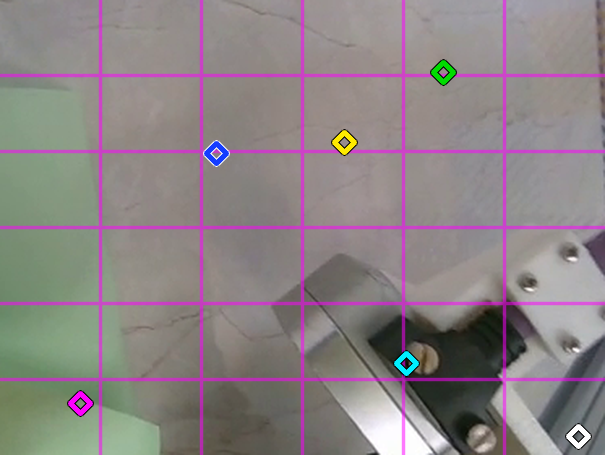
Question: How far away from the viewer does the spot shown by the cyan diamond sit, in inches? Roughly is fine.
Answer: The depth is 4 inches.

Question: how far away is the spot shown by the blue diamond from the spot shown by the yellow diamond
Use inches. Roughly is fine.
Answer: Close to 2 inches.

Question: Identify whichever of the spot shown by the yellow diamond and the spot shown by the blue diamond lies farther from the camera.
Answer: The spot shown by the yellow diamond is the more distant one.

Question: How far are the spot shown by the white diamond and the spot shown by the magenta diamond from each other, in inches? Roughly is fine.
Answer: My estimate is 16 inches.

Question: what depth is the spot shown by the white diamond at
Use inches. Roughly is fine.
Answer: 17 inches or so.

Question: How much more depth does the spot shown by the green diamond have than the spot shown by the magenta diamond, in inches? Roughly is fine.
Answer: It's 5 inches farther away.

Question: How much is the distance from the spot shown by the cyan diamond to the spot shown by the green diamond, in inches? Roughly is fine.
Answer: Somewhere around 7 inches.

